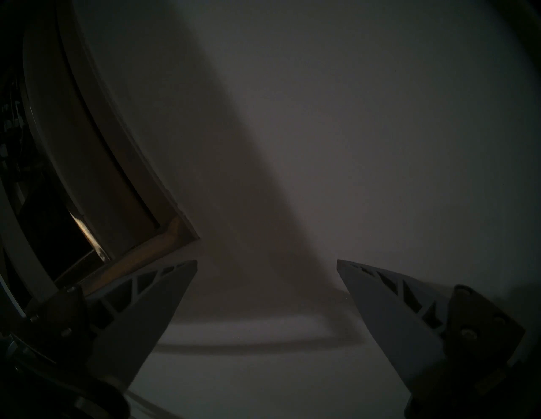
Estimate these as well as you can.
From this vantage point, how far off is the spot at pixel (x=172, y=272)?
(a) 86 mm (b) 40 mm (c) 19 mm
(a)
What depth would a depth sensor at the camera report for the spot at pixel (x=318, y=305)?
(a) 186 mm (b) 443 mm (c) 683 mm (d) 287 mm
(a)
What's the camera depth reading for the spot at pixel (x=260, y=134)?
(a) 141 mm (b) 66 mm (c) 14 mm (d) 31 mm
(a)
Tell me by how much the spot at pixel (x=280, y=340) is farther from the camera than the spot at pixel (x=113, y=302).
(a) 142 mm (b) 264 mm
(a)
